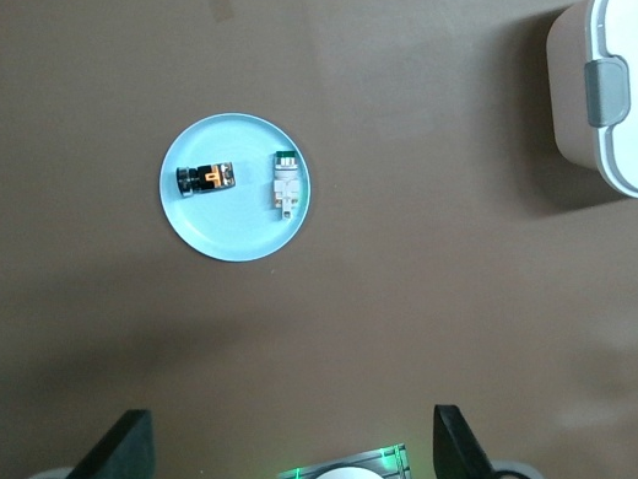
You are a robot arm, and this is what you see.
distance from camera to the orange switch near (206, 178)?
57.3 cm, roughly.
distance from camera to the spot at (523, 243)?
64.7 cm, roughly.
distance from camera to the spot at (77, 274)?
62.5 cm, roughly.
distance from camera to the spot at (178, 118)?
58.5 cm, roughly.
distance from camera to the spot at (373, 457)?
71.7 cm, roughly.
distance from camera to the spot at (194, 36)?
56.3 cm, roughly.
